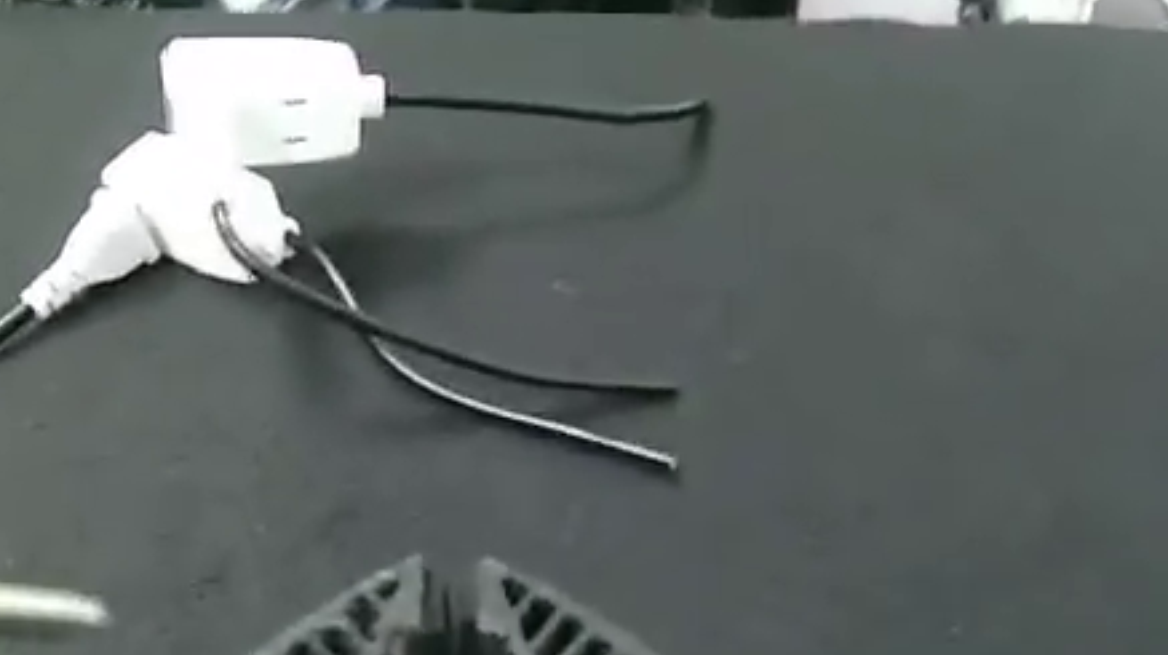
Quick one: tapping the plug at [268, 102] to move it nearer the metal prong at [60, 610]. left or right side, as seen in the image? right
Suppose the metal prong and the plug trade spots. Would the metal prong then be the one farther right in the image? yes
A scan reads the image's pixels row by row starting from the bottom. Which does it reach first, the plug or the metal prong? the metal prong
